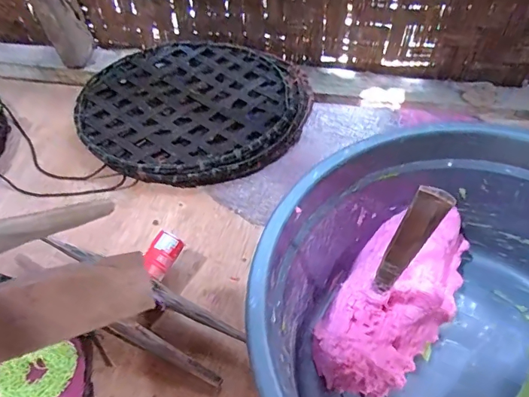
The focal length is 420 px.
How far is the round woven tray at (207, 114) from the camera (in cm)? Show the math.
Endpoints: (74, 112), (310, 112)
Real span ≈ 40.6 cm
Span in the image = 310 - 74 = 236 px
Depth = focal length · real span / span in the image = 420 · 40.6 / 236 = 72.3 cm
